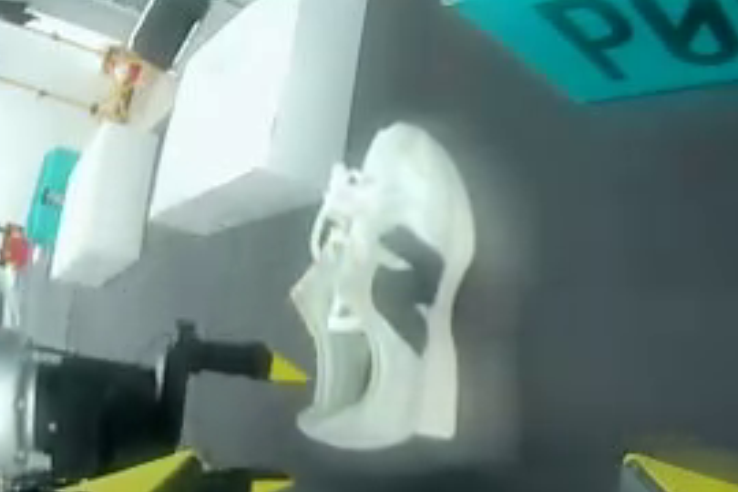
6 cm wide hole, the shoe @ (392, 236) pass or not no
